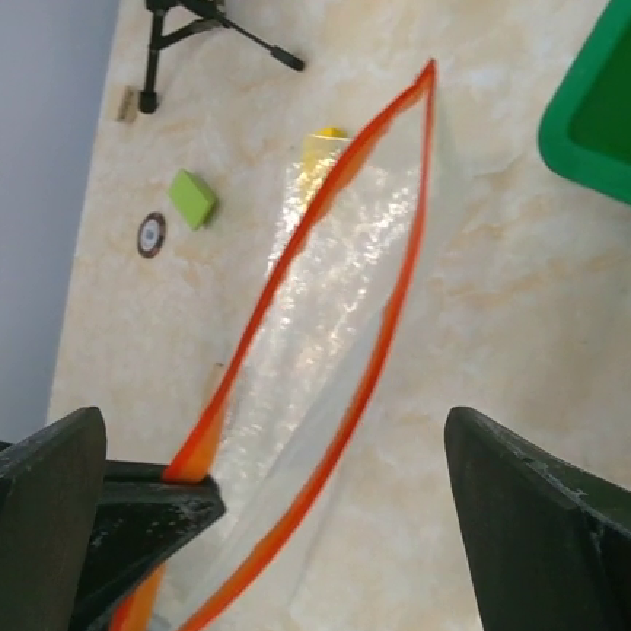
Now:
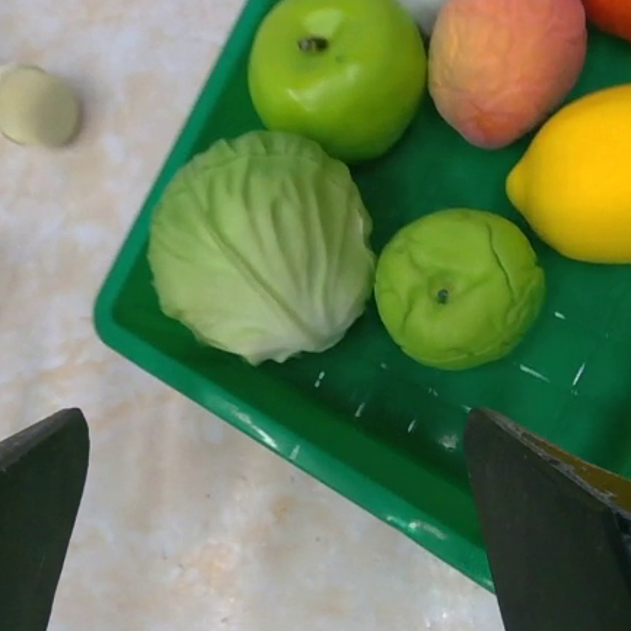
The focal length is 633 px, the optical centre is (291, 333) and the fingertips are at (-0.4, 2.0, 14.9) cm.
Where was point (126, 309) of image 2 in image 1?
[580, 128]
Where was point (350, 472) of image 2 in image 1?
out of view
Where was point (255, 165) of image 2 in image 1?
out of view
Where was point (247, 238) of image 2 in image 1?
out of view
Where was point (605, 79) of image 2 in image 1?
out of view
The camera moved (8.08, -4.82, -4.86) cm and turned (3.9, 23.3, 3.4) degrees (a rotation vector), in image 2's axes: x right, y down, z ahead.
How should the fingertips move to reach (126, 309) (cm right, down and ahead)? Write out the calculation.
Same point in image 1: (580, 128)
Lens distortion: small
Corrected for the turn = (580, 128) rotated by (-3.9, -23.3, -3.4) degrees = (292, 183)
Shift in x = 292 - 126 = 166 px
Pixels from centre = 292 - 291 = 1 px
Depth = (focal length · move right - pixels from centre · move ahead) / shift = (633 · 8.08 - 1 · (-4.86)) / 166 = (5114.64 - (-4.86)) / 166 = 5119.5 / 166 = 30.8 cm
Right of the camera = (x - centre x) · depth / focal length = (126 - 291) · 30.8 / 633 = -8.0 cm
Down from the camera = (y - centre y) · depth / focal length = (309 - 333) · 30.8 / 633 = -1.2 cm
Offset = (right, down, depth) - fingertips = (-8.0, -1.2, 30.8) - (-0.4, 2.0, 14.9) = (-7.6, -3.2, 15.9) cm
If I closed now, would that point be between the fingertips? no
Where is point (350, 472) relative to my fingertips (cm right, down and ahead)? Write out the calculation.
Same point in image 1: out of view, so can't triangulate
Depth by eye ≈ 23.6 cm
Right of the camera = (x - centre x) · depth / focal length = (350 - 291) · 23.6 / 633 = 2.2 cm
Down from the camera = (y - centre y) · depth / focal length = (472 - 333) · 23.6 / 633 = 5.2 cm
Offset = (right, down, depth) - fingertips = (2.2, 5.2, 23.6) - (-0.4, 2.0, 14.9) = (2.6, 3.2, 8.7) cm
If I closed now, would that point be between the fingertips? no
